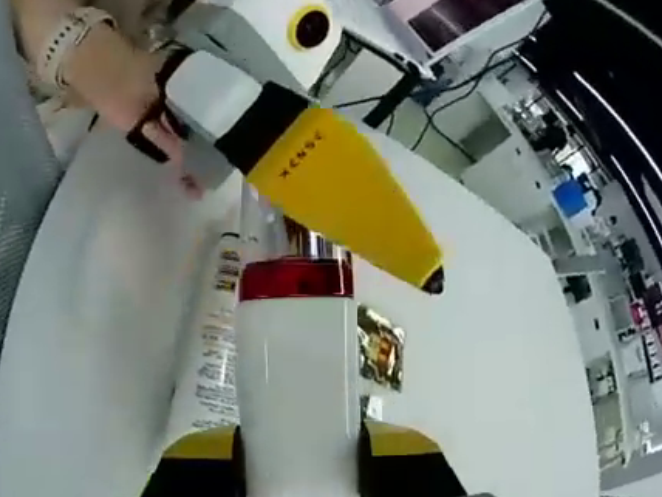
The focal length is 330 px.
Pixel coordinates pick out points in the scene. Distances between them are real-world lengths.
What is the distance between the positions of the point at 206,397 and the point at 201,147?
0.132 metres

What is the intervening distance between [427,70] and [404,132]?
2.440 meters

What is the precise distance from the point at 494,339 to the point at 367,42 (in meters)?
0.437

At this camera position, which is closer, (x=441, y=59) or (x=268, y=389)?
(x=268, y=389)

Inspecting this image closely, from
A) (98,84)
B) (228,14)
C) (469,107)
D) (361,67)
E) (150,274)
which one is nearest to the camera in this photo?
(228,14)

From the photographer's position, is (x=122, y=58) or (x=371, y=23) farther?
(x=371, y=23)

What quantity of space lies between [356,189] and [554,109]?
549.5 centimetres

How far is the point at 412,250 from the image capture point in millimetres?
68

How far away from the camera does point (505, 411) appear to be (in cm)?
33.9

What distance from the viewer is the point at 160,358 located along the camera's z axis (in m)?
0.164

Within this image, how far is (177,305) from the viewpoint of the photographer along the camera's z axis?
0.188 meters

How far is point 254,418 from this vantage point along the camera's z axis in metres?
0.081

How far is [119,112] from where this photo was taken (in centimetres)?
14.1

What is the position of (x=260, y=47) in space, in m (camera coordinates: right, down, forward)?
(-0.030, -0.096, 0.130)

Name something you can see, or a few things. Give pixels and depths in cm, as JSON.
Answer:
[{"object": "round white table", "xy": [494, 359], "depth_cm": 37.6}, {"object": "white bottle", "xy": [299, 437], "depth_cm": 7.9}]

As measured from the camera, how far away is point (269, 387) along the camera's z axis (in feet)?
0.271

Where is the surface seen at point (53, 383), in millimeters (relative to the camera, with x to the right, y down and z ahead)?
(-149, 69, 117)

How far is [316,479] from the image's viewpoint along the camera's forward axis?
0.076 meters
